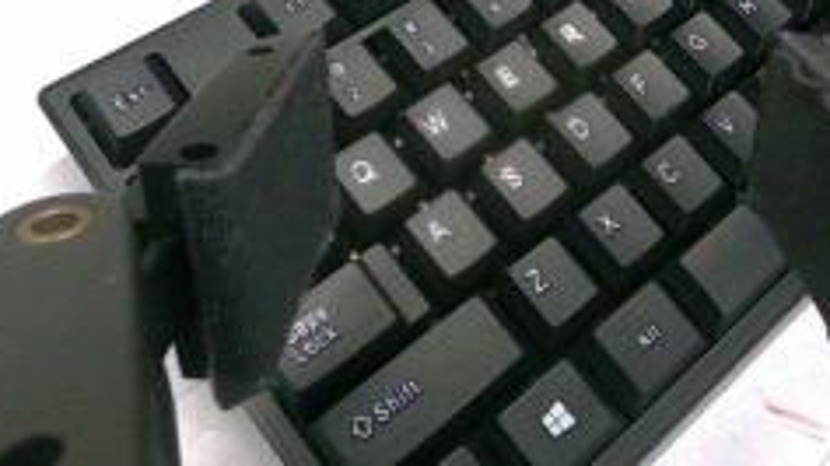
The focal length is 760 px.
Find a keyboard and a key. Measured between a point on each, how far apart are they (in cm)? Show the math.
Keyboard: pixel (551, 285), depth ≈ 14.5 cm
Key: pixel (393, 422), depth ≈ 13.0 cm
Difference across the image ≈ 3.5 cm
Depth difference = 14.5 - 13.0 = 1.5 cm
Total distance = √(difference across the image² + depth difference²) = √(3.5² + 1.5²) = 3.8 cm
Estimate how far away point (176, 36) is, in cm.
15.8
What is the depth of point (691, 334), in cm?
14.6
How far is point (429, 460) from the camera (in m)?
0.132
